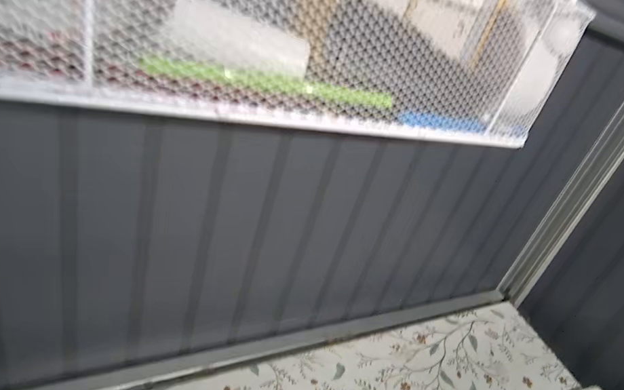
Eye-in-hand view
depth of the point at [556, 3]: 31.3 centimetres.
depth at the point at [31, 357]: 46.1 centimetres.
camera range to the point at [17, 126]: 34.1 centimetres.
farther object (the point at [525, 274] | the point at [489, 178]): The point at [525, 274].
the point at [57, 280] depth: 42.5 centimetres.
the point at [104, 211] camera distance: 40.6 centimetres.
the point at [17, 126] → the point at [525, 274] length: 75.8 centimetres.
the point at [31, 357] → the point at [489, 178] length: 55.6 centimetres.
